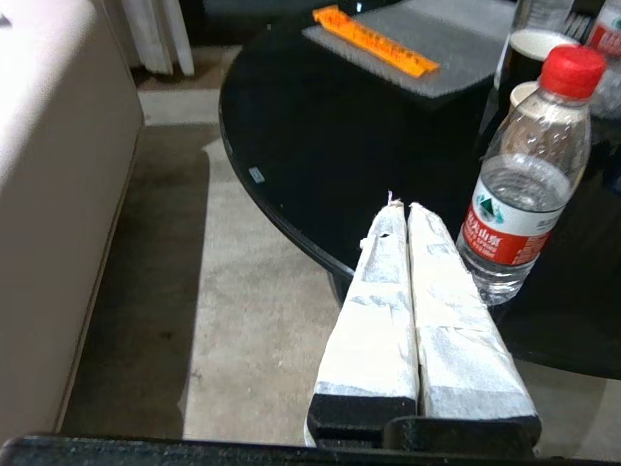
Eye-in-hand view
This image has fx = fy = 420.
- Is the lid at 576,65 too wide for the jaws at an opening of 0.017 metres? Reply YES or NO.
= YES
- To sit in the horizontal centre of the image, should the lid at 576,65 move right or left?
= left
